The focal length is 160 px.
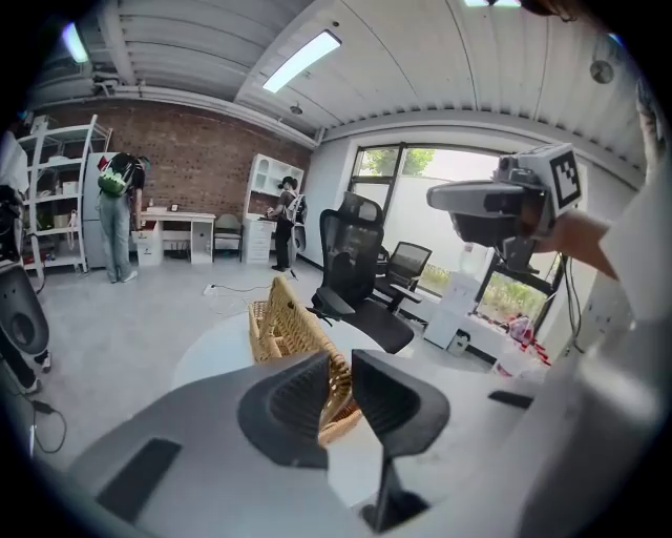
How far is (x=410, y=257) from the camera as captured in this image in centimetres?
193.1

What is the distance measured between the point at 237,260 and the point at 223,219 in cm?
80.2

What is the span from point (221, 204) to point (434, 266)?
373.2 cm

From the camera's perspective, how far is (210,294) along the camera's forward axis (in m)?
1.442

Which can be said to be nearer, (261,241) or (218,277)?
(218,277)

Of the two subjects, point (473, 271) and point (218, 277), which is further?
point (218, 277)

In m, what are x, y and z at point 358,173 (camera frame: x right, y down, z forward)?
(0.391, -1.918, 2.862)

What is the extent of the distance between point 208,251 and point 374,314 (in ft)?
9.131

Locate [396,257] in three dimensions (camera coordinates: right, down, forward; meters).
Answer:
(0.774, -0.163, 2.060)

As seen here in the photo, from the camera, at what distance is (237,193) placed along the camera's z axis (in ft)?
8.202

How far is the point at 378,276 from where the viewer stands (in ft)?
6.864

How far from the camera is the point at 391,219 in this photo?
2.548 meters

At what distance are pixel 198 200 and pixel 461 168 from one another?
13.680ft

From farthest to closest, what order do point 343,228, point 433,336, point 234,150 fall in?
point 234,150, point 433,336, point 343,228

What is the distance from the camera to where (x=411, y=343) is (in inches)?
62.36

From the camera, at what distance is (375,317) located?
3.332 feet

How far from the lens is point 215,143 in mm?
1839

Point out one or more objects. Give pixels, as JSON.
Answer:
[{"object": "lid", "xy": [289, 327]}]
